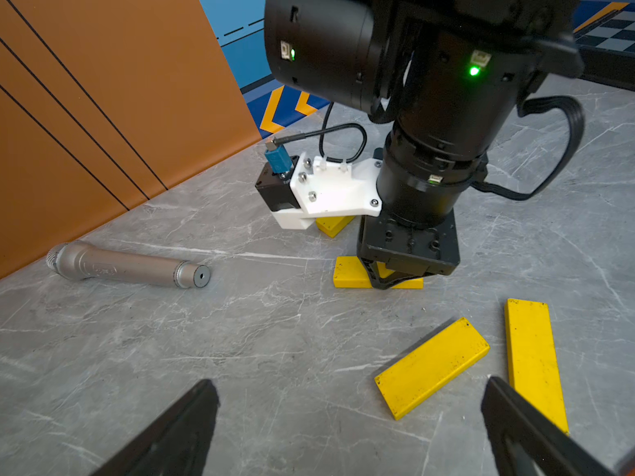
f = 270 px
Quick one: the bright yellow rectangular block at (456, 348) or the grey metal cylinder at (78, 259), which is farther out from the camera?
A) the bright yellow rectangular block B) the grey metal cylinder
B
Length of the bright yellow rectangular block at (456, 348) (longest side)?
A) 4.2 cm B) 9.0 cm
B
